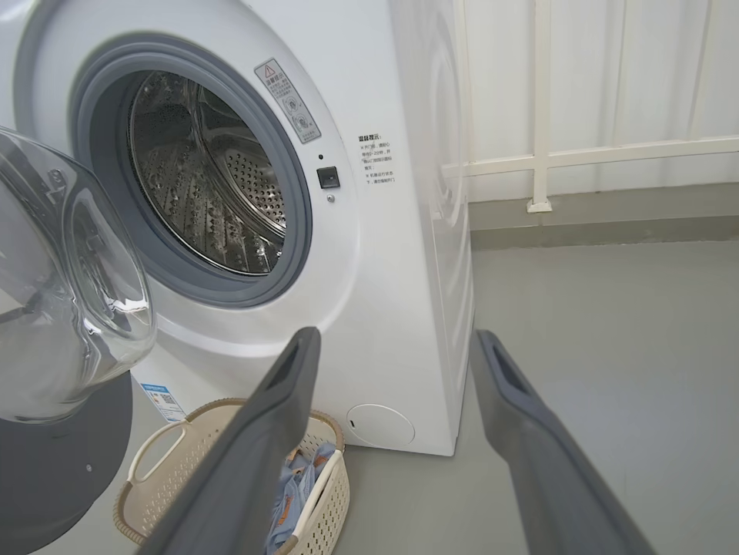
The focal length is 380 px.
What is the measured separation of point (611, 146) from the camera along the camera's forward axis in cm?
96.6

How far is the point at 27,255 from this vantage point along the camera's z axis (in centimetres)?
27.4

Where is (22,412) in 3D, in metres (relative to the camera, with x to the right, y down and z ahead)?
(-0.239, 0.093, 0.259)

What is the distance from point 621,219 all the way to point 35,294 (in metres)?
1.12

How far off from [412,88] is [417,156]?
59mm

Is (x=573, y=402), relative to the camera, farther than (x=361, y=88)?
Yes

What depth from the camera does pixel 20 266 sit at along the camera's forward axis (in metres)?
0.27

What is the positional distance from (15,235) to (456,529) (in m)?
0.55

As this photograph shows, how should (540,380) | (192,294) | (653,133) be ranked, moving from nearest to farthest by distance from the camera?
(192,294)
(540,380)
(653,133)

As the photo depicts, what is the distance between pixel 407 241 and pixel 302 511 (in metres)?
0.30

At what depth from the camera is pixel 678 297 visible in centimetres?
75.3

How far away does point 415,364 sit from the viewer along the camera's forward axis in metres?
0.46

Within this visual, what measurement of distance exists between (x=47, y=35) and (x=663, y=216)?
3.945ft

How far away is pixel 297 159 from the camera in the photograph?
0.38 m

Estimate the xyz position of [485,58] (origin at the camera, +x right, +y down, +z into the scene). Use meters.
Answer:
(0.290, -0.550, 0.935)

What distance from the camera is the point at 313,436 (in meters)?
0.53

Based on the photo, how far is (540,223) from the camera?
1.00m

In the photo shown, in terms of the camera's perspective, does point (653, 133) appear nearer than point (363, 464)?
No

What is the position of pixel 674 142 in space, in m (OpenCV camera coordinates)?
(0.760, -0.337, 0.902)

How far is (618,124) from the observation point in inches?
36.06

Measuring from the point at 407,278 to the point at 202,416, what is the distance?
413 millimetres

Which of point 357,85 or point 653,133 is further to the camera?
point 653,133

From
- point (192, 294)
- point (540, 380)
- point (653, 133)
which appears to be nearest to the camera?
point (192, 294)
